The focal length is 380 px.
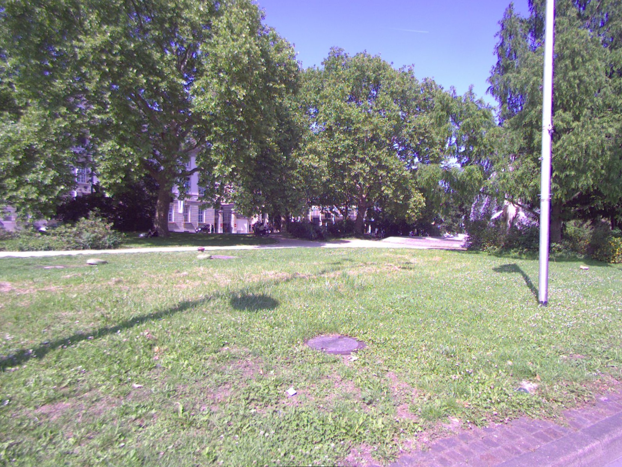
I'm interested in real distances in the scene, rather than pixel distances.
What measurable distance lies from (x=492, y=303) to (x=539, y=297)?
1.11 meters

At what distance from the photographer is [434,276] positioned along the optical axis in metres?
8.43

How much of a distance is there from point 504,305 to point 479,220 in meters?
17.2

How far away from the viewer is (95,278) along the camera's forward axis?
634cm

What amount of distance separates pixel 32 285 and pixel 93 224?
16.8 m

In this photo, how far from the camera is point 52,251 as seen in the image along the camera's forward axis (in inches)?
601

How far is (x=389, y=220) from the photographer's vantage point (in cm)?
6552

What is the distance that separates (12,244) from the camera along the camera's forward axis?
16.8 metres

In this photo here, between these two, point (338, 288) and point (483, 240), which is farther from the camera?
point (483, 240)

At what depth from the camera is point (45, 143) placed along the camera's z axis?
1896 cm

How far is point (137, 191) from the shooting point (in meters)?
34.4

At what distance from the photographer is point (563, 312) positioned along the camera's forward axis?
236 inches

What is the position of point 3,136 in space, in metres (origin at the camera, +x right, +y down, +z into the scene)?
(-15.28, -4.61, 19.30)

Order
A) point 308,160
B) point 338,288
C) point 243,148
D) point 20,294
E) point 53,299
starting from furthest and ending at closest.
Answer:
1. point 308,160
2. point 243,148
3. point 338,288
4. point 20,294
5. point 53,299

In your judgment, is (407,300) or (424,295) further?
(424,295)

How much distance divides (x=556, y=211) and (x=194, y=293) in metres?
20.2

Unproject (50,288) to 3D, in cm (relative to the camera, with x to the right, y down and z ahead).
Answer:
(-356, 72, 528)

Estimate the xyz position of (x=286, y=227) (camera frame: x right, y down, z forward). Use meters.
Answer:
(-2.70, -0.61, 42.83)

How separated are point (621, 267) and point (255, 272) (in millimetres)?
13430

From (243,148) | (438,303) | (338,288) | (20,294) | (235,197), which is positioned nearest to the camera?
(20,294)

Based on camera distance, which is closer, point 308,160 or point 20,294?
point 20,294

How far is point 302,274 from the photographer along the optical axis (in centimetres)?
745

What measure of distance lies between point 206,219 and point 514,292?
67669 millimetres
